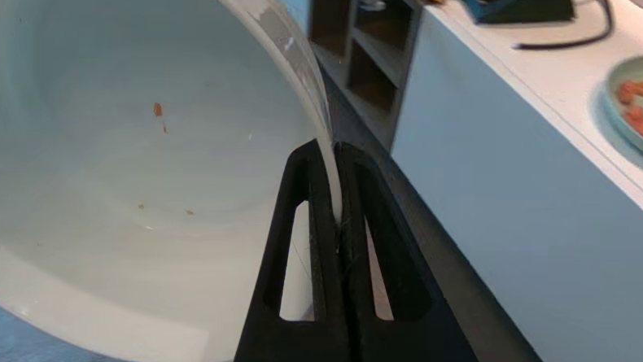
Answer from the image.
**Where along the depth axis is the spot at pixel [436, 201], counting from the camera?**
~89.8 cm.

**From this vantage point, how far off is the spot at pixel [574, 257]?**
~62.5 cm.

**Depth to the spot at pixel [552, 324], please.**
~70.1 cm.

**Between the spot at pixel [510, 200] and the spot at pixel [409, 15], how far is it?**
~41.9 cm.

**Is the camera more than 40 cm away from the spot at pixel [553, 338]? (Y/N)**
Y.

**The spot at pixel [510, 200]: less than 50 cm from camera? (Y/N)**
N.

